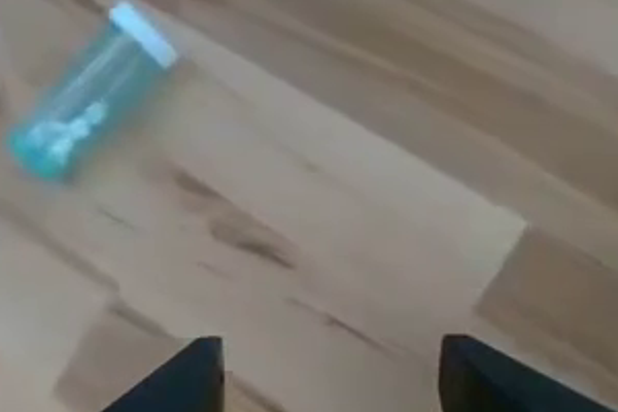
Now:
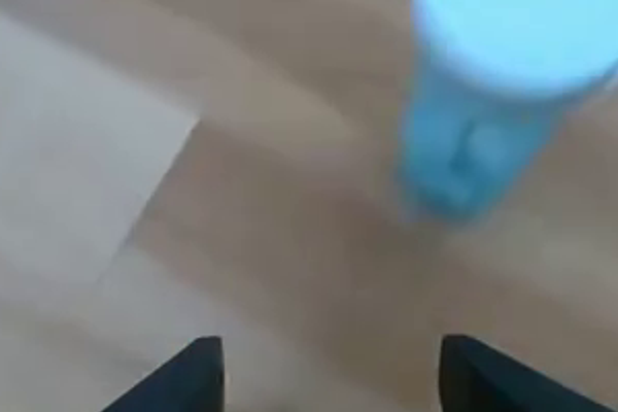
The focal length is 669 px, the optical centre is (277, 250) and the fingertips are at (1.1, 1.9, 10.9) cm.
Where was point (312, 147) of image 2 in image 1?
[616, 252]
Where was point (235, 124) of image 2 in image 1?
[557, 230]
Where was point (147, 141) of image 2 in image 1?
[486, 236]
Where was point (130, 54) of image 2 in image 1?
[477, 172]
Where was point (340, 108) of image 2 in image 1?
out of view
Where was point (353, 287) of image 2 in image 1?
out of view
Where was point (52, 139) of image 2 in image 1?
[417, 230]
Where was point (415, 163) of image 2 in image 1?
out of view
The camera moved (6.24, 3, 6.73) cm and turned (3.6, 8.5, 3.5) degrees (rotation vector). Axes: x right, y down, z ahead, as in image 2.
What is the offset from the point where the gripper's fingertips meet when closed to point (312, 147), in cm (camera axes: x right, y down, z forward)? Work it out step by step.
Same point in image 1: (616, 252)
Lens distortion: small
With the camera's turn undone = (616, 252) rotated by (-3.6, -8.5, -3.5) degrees = (500, 276)
Parallax in x = 500 − 312 = 188 px
Pixels from centre = 500 − 277 = 223 px
Depth = (focal length × move right − pixels from centre × move ahead) / parallax = (669 × 6.24 − 223 × 6.73) / 188 = (4174.56 − 1500.79) / 188 = 2673.77 / 188 = 14.2 cm
Right of the camera = (x − centre x) × depth / focal length = (312 − 277) × 14.2 / 669 = 0.7 cm
Down from the camera = (y − centre y) × depth / focal length = (147 − 250) × 14.2 / 669 = -2.2 cm
From the fingertips = (right, down, depth) − fingertips = (0.7, -2.2, 14.2) − (1.1, 1.9, 10.9) = (-0.4, -4.1, 3.3) cm
Between the fingers? no
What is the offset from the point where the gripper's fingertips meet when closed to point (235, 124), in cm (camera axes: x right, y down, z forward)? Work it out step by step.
Same point in image 1: (557, 230)
Lens distortion: small
With the camera's turn undone = (557, 230) rotated by (-3.6, -8.5, -3.5) degrees = (446, 259)
Parallax in x = 446 − 235 = 211 px
Pixels from centre = 446 − 277 = 169 px
Depth = (focal length × move right − pixels from centre × move ahead) / parallax = (669 × 6.24 − 169 × 6.73) / 211 = (4174.56 − 1137.37) / 211 = 3037.19 / 211 = 14.4 cm
Right of the camera = (x − centre x) × depth / focal length = (235 − 277) × 14.4 / 669 = -0.9 cm
Down from the camera = (y − centre y) × depth / focal length = (124 − 250) × 14.4 / 669 = -2.7 cm
From the fingertips = (right, down, depth) − fingertips = (-0.9, -2.7, 14.4) − (1.1, 1.9, 10.9) = (-2.0, -4.6, 3.5) cm
Between the fingers? no
